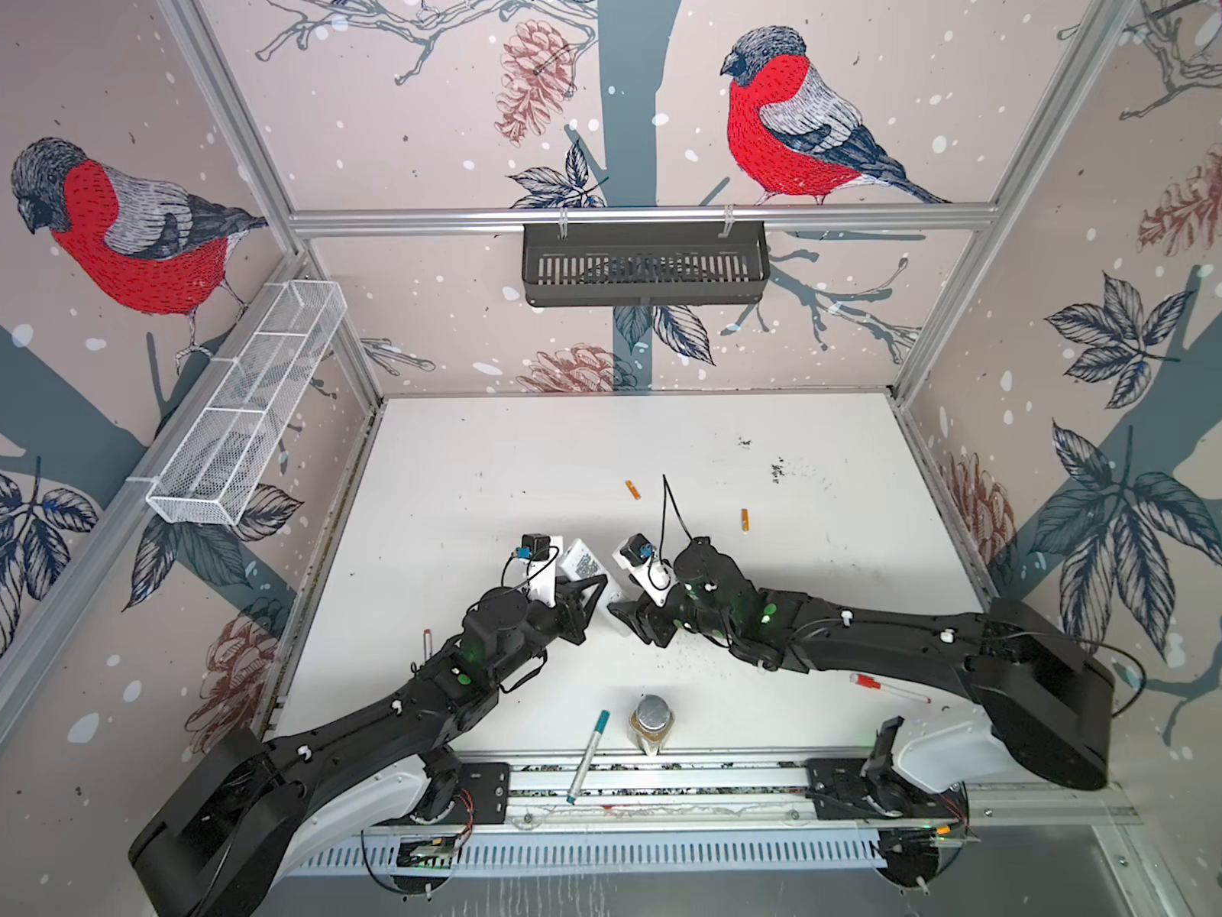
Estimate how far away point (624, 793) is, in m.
0.758
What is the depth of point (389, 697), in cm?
56.6
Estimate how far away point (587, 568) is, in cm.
77.7
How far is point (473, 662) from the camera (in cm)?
63.6
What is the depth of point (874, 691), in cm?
83.2
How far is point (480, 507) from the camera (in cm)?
108.4
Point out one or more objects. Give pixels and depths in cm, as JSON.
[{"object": "silver metal binder clip", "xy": [652, 717], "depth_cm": 70.7}]
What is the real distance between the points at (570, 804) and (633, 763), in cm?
10.0
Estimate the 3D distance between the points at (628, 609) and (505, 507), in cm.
41.8
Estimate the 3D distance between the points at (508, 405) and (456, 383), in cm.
13.4
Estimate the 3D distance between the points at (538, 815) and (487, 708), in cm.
21.3
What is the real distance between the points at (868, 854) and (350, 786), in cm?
63.3
